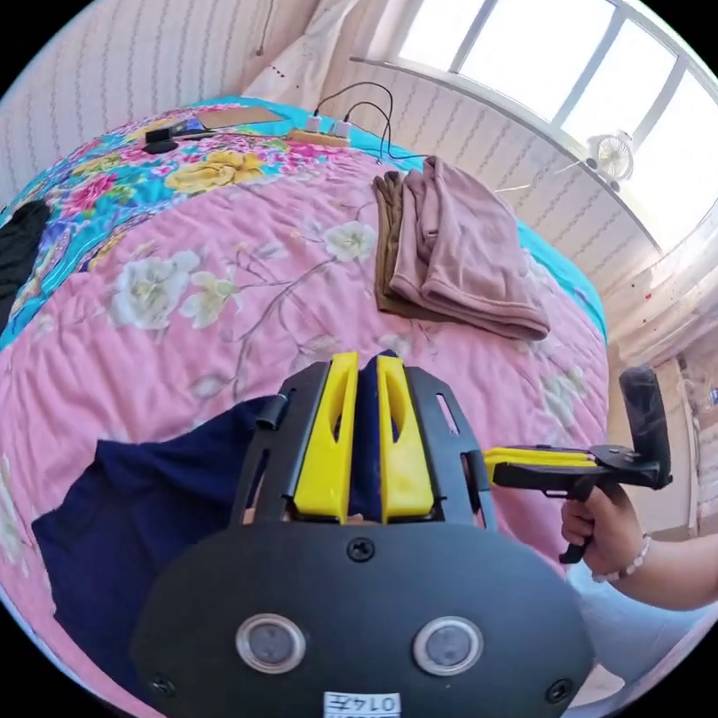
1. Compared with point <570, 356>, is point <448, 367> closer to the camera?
yep
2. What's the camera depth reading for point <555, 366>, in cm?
roughly 37.6 cm
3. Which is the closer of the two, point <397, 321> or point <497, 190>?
point <397, 321>
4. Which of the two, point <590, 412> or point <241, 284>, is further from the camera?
point <590, 412>
